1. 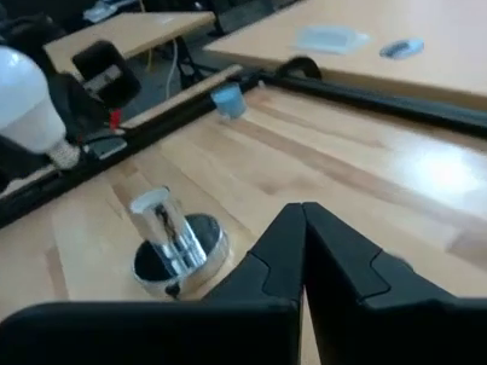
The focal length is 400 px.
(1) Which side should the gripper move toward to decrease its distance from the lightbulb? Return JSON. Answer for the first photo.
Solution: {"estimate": "left"}
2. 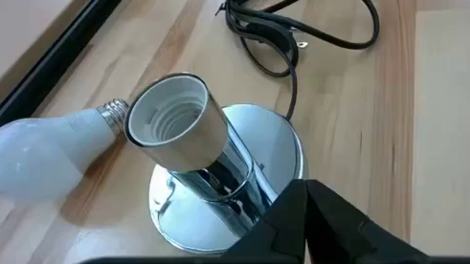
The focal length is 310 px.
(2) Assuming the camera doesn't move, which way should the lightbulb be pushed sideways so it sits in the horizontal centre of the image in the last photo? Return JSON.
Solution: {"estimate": "right"}
